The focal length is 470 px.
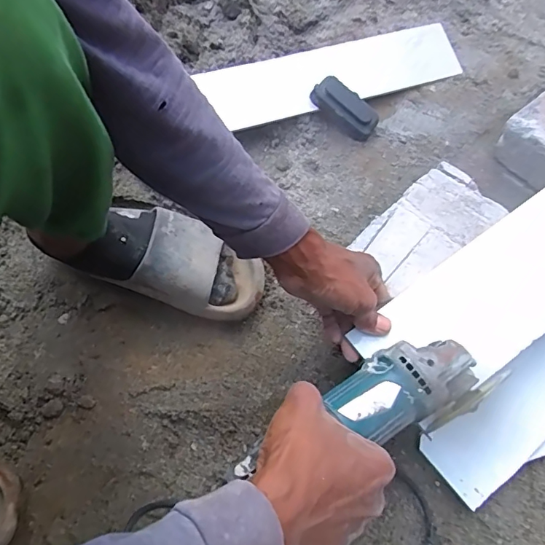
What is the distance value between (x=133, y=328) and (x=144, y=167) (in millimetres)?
296

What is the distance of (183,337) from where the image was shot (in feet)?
1.957

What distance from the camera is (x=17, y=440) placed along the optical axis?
1.809 feet

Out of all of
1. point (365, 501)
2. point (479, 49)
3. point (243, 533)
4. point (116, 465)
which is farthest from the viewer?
point (479, 49)

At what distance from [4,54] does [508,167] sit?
0.689m

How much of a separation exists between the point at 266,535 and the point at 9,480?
37.4 centimetres

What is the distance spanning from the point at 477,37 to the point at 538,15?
0.505 ft

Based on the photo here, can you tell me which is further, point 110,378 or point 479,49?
point 479,49

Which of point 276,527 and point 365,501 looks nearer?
point 276,527

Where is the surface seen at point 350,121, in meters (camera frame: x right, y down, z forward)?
(0.119, -0.230, 0.712)

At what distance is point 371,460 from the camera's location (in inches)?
13.47

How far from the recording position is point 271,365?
1.900ft

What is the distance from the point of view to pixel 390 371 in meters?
0.406

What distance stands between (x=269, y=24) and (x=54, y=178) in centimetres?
64.8

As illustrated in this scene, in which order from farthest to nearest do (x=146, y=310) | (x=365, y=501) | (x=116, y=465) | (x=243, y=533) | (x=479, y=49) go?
(x=479, y=49), (x=146, y=310), (x=116, y=465), (x=365, y=501), (x=243, y=533)

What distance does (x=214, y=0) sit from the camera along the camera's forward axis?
76.7 cm

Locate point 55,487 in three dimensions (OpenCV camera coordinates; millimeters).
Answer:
(-249, 245, 535)

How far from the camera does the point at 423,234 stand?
57.4 cm

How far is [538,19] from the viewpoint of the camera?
0.880 m

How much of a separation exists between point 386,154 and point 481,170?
0.485 ft

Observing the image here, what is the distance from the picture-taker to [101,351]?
59.6 centimetres

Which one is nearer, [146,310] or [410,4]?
[146,310]

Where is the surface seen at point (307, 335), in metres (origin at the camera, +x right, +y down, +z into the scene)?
(0.044, 0.080, 0.597)
